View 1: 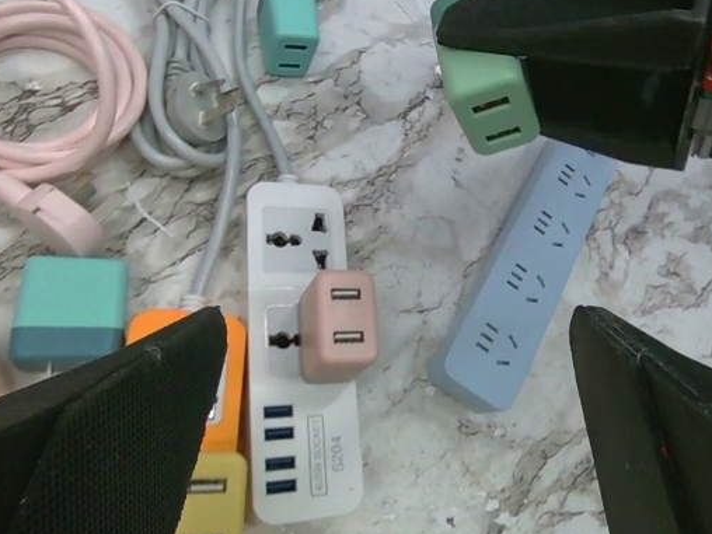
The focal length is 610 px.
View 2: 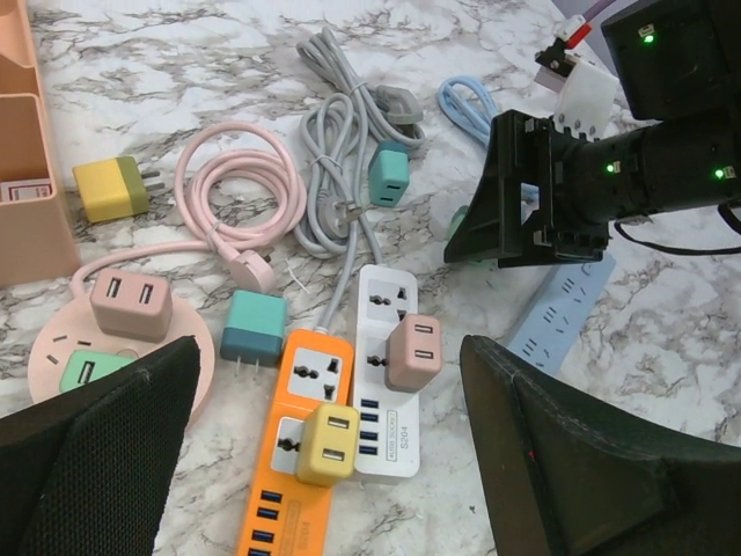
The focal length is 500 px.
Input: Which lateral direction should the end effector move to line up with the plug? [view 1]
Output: Right.
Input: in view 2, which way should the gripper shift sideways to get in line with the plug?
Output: Left.
